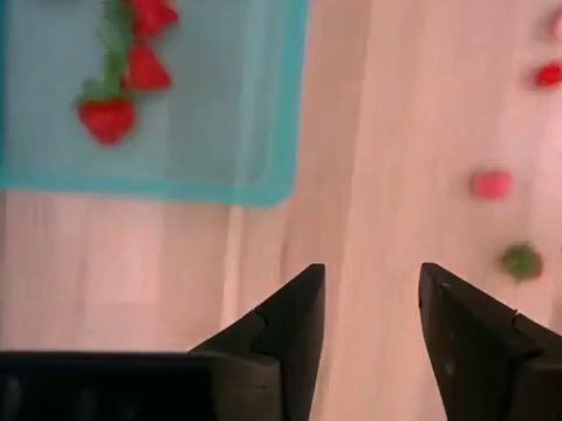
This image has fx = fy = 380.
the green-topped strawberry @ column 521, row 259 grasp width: 3.8 cm
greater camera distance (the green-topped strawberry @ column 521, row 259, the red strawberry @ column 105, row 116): The green-topped strawberry
